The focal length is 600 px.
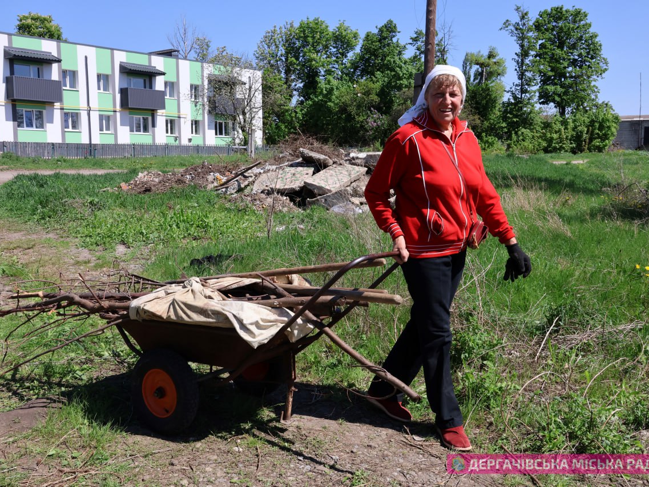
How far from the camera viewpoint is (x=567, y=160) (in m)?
30.2

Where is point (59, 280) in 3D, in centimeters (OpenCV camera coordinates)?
(-309, 42, 689)

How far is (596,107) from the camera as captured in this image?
2188 inches

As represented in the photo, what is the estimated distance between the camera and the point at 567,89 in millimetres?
55552

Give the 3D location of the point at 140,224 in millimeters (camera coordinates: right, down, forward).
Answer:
(-3020, -319, 9758)

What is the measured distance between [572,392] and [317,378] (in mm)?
1755

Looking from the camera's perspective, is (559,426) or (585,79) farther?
(585,79)

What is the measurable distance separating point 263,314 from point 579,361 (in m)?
2.44

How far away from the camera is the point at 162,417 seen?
11.4ft

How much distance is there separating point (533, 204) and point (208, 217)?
17.4 feet

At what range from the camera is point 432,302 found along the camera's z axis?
3.28m

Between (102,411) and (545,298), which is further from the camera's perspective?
(545,298)

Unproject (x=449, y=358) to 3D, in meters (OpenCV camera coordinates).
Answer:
(0.75, 0.69, 3.59)

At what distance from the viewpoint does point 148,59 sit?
155ft

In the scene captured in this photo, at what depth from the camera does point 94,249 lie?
27.9 feet

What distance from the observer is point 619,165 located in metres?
21.7

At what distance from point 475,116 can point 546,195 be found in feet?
110

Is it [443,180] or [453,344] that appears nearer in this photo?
[443,180]

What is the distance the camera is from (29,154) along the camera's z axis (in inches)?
1360

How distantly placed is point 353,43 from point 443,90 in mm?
63332

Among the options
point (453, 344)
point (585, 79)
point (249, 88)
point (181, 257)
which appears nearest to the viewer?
point (453, 344)

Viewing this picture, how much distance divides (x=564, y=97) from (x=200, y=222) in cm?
5295

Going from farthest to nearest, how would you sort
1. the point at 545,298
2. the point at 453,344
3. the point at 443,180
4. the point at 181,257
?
1. the point at 181,257
2. the point at 545,298
3. the point at 453,344
4. the point at 443,180
